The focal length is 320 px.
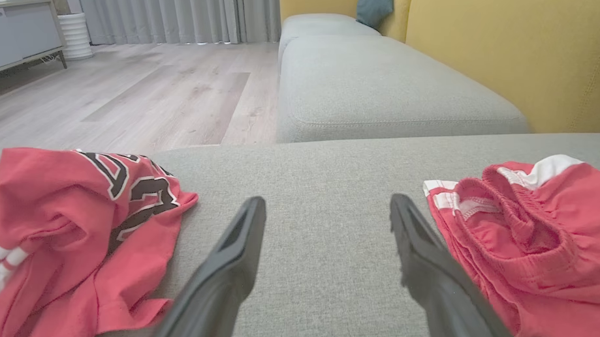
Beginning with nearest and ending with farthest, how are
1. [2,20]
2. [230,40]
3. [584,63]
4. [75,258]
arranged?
[75,258] < [584,63] < [2,20] < [230,40]

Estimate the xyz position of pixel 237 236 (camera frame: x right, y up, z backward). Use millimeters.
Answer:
(-17, -18, -87)

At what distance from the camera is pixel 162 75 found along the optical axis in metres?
2.40

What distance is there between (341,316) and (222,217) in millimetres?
160

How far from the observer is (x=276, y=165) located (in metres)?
0.42

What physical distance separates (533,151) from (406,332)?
0.36 m

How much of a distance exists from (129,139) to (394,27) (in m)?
1.43

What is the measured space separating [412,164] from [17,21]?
2853 millimetres

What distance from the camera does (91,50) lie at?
308.1 centimetres

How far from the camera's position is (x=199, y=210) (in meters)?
0.34

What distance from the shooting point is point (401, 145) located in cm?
47.4

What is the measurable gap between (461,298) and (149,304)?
8.67 inches

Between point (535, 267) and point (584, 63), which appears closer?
point (535, 267)

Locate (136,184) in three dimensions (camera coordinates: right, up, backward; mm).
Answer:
(-135, -14, -275)

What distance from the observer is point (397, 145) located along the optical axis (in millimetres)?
469

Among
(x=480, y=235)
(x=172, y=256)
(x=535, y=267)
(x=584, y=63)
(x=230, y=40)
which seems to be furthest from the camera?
(x=230, y=40)

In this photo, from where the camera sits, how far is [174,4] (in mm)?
3471

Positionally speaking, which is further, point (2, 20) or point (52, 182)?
point (2, 20)

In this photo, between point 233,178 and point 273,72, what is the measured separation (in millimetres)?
2179

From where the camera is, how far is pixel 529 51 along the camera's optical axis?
71.7cm

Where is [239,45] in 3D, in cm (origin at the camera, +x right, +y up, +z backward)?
(-64.1, 132.0, -349.5)

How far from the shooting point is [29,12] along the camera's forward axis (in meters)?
2.29
